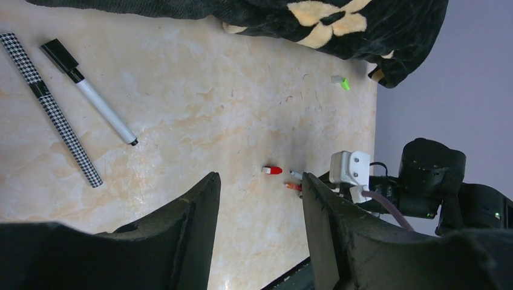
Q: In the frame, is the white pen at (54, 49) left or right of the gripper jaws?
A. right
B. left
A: B
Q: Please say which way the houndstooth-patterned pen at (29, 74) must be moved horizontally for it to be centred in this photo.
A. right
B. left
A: A
